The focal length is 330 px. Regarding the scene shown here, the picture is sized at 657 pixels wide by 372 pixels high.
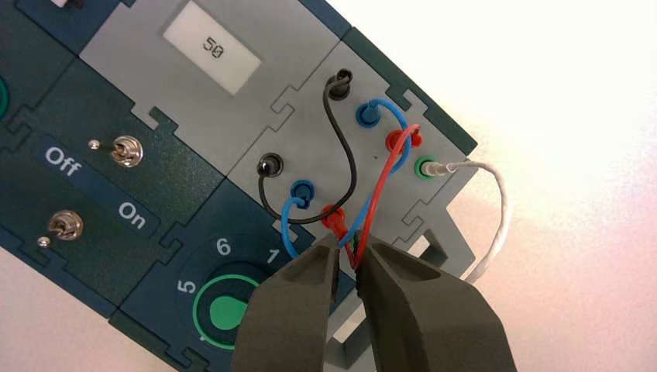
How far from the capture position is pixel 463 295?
0.260ft

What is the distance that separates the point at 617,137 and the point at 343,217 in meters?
0.286

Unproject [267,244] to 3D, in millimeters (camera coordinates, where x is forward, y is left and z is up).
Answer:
(198, 35, -36)

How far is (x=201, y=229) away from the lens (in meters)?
0.194

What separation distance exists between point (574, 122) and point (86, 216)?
0.387m

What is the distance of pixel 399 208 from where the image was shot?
20.1cm

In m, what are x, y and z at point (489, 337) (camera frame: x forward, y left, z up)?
(0.070, -0.035, -0.033)

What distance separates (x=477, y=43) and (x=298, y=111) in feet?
0.613

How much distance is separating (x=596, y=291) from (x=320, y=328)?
0.371m

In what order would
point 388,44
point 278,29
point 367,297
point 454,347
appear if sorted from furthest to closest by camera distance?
point 388,44 → point 278,29 → point 367,297 → point 454,347

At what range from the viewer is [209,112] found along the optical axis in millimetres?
187

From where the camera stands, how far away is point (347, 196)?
19.3 cm

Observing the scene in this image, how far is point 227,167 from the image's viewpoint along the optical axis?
19.1 centimetres

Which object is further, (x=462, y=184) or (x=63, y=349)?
(x=63, y=349)

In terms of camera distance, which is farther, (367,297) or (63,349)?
(63,349)

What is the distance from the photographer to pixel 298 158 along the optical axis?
0.634 feet

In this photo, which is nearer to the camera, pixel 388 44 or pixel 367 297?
pixel 367 297

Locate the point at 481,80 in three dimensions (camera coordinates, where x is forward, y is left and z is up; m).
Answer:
(0.283, -0.134, 0.090)

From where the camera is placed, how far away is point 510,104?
0.289 m

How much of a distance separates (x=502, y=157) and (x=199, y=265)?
0.866ft

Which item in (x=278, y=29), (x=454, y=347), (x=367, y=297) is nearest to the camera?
(x=454, y=347)

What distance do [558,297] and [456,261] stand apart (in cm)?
18.9

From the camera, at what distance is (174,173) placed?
189 mm
